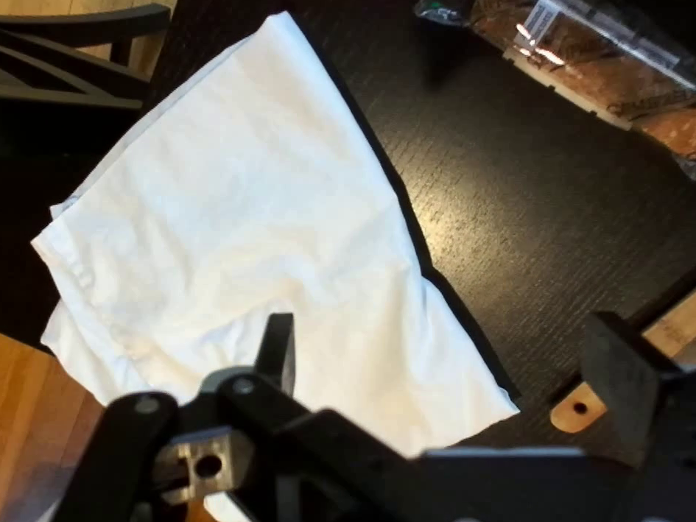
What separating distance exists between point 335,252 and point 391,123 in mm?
78

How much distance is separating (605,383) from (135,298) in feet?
0.95

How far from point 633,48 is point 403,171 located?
0.401ft

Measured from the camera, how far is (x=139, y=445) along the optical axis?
0.10 metres

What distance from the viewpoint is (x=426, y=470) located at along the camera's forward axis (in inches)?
3.31

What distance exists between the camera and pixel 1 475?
5.562ft

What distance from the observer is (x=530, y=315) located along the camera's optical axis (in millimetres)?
319

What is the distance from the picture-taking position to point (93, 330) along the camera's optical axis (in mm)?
367

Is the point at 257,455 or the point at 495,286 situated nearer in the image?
the point at 257,455

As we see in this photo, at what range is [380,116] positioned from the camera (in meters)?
0.29

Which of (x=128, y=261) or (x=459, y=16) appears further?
(x=128, y=261)

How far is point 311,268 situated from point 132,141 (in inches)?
5.10

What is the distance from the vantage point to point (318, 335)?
33.4 cm

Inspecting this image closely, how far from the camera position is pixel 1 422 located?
158.6 cm

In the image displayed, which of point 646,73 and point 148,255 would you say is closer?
point 646,73

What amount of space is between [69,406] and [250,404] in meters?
1.61

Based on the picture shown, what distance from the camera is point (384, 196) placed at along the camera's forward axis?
296 mm

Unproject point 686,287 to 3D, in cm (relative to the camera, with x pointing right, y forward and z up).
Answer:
(17.9, 28.9, -1.4)

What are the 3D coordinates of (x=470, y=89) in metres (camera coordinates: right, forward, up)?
(0.062, 0.277, 0.088)

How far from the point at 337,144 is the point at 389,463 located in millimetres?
230

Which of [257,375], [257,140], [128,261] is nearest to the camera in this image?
[257,375]

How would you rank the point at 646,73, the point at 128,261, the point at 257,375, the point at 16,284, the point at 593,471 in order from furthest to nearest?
the point at 16,284, the point at 128,261, the point at 646,73, the point at 257,375, the point at 593,471

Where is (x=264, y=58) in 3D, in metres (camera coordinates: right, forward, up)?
(-0.045, 0.288, 0.108)
